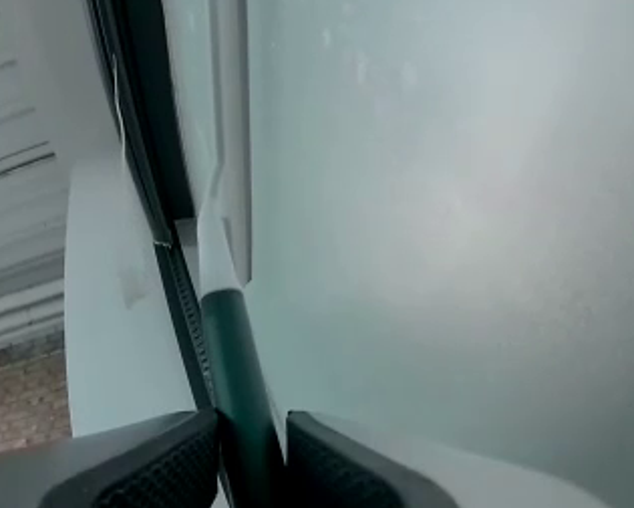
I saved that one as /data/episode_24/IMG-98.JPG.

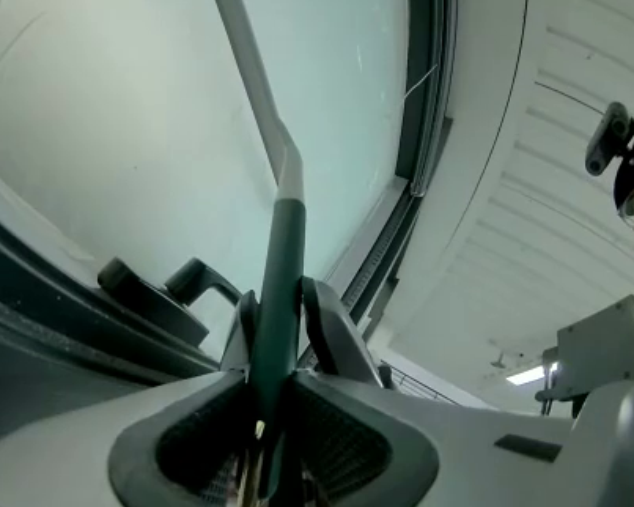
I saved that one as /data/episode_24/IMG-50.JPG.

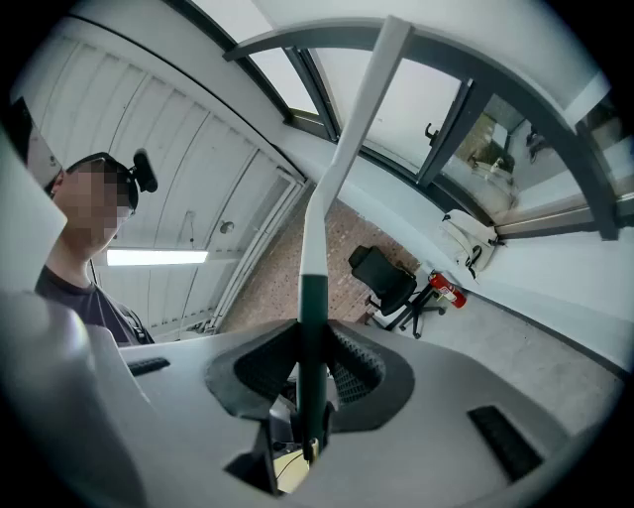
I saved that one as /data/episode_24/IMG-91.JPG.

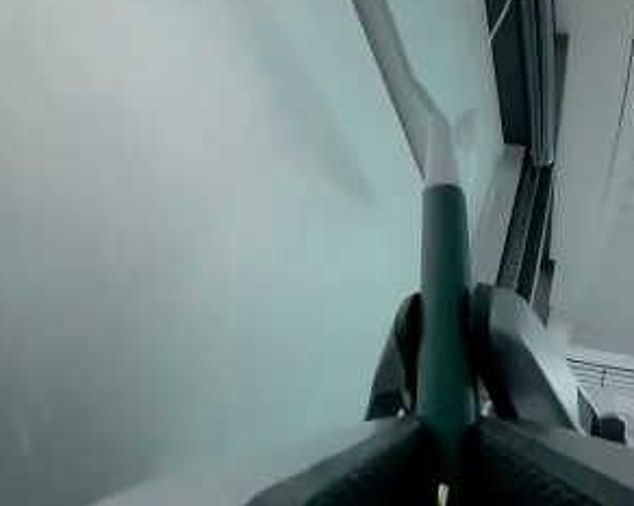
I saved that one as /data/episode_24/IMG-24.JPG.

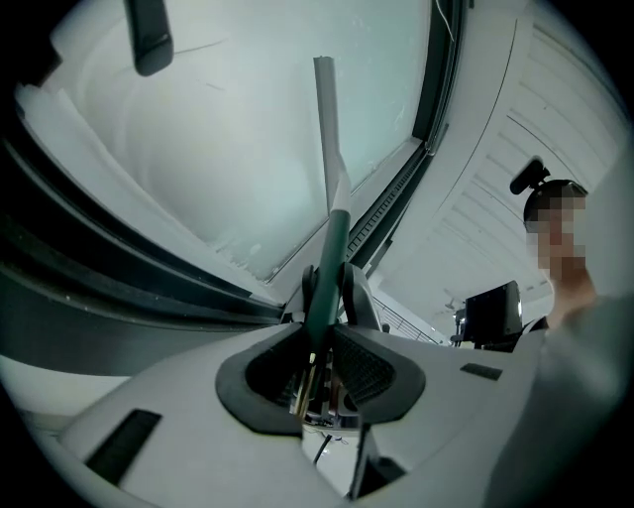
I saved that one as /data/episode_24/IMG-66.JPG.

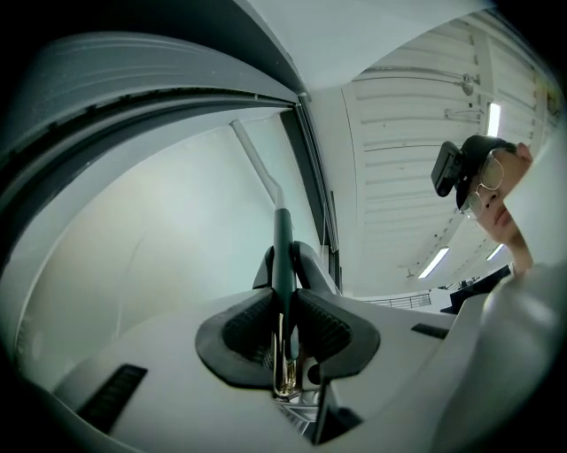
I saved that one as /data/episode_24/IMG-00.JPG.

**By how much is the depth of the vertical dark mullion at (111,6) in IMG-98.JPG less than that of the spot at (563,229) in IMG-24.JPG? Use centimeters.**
135.4 centimetres.

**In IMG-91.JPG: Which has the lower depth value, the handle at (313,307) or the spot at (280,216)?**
The handle at (313,307).

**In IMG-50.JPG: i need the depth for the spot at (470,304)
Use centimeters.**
About 237.2 centimetres.

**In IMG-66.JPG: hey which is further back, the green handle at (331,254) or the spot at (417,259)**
The spot at (417,259).

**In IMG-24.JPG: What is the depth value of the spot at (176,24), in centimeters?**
About 14.8 centimetres.

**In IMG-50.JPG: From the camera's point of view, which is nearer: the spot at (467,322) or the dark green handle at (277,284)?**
The dark green handle at (277,284).

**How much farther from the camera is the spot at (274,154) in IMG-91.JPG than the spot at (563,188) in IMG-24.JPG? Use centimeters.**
31.2 centimetres.

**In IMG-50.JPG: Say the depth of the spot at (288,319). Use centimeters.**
About 11.0 centimetres.

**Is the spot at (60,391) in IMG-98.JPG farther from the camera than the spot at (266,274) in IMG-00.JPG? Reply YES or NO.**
YES.

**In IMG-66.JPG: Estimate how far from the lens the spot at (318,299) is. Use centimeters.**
About 10.8 centimetres.

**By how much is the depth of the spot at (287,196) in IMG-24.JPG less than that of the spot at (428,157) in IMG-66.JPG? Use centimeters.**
22.7 centimetres.

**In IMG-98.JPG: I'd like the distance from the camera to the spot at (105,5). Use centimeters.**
About 26.9 centimetres.

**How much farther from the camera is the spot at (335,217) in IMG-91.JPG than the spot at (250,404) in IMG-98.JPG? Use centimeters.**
225.1 centimetres.

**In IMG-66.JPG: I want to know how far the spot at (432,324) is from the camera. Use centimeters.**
About 329.0 centimetres.

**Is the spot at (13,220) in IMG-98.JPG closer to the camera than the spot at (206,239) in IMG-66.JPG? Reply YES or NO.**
NO.

